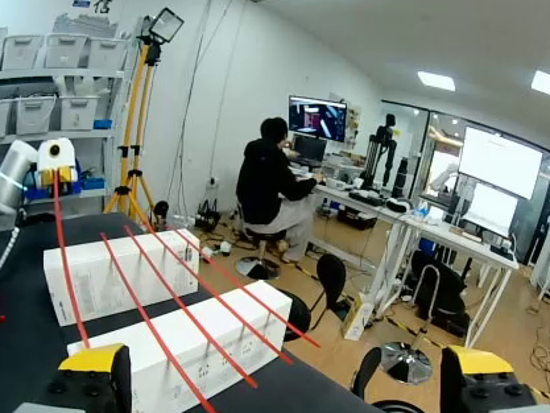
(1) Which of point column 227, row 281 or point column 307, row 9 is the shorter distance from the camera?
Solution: point column 227, row 281
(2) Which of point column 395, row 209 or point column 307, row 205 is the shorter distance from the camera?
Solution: point column 395, row 209
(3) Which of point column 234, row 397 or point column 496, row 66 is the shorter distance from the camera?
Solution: point column 234, row 397
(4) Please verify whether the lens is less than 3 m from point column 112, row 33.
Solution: yes
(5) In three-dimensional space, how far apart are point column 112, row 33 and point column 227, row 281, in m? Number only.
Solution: 2.31
